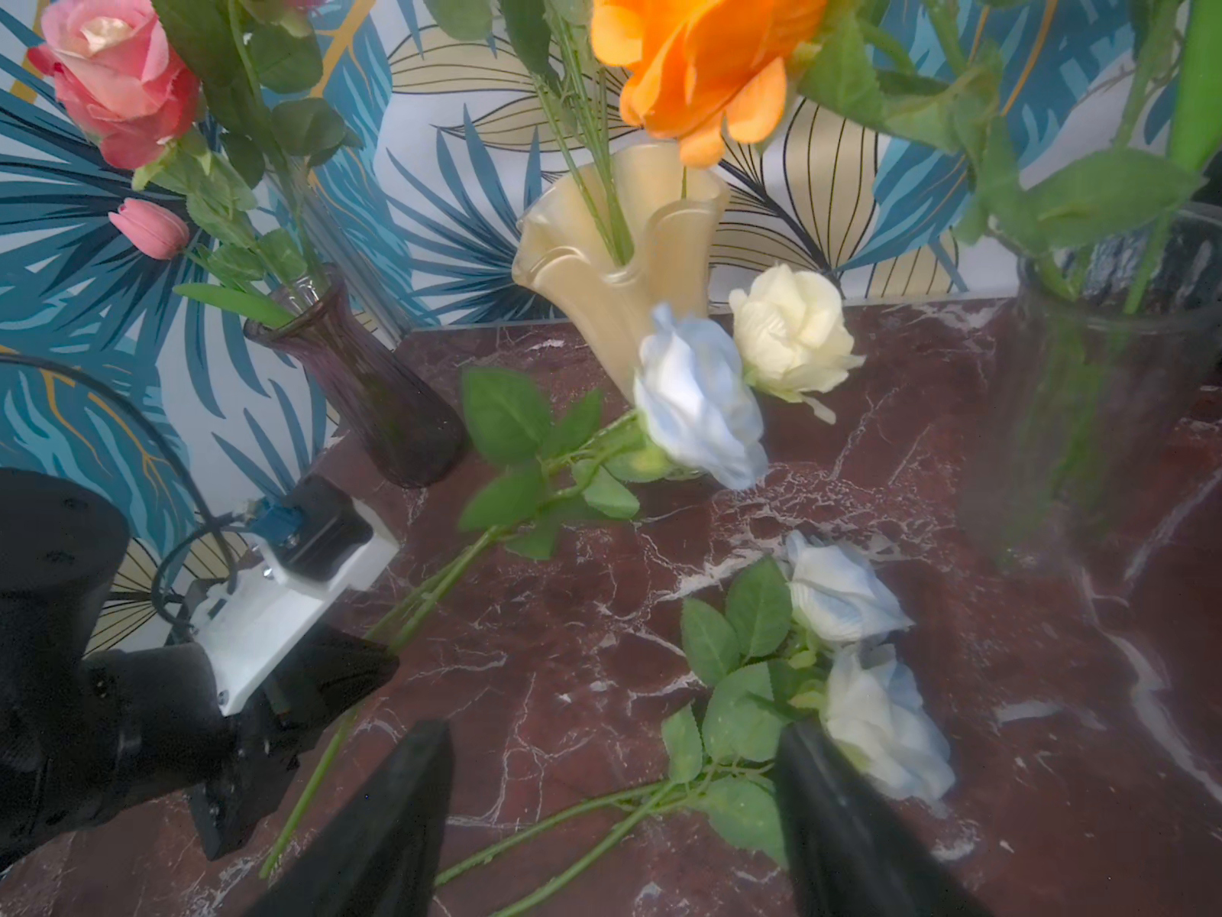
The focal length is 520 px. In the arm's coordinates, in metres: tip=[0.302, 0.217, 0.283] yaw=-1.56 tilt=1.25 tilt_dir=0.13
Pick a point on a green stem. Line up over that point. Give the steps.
Green stem: pixel (492, 851)
Where the gripper would land: (771, 902)
Gap right in the picture ≈ -0.174 m
Gap up in the picture ≈ 0.027 m
Picture right, in the arm's axes = (cos(yaw), sin(yaw)) = (cos(-1.56), sin(-1.56)) = (0.011, -1.000)
Picture up, in the arm's axes = (-sin(yaw), cos(yaw)) = (1.000, 0.011)
Move = gap right × picture right + gap up × picture up = -0.174 × (0.011, -1.000) + 0.027 × (1.000, 0.011) = (0.025, 0.174) m
Target = tip + move = (0.302, 0.217) + (0.025, 0.174) = (0.327, 0.391) m
Length of the move = √(0.025² + 0.174²) = 0.176 m
Lined up before moving (within 0.02 m)? 0.176 ≥ 0.02, so no
